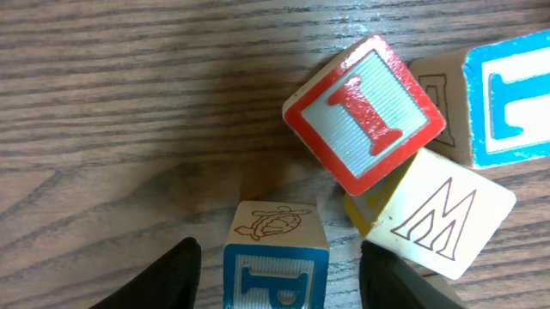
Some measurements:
Which side would I find the yellow cube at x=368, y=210 on relative to my fingers, left or right?
Answer:
right
Which side would I find the blue-faced block on relative to my fingers, left or right?
Answer:
right
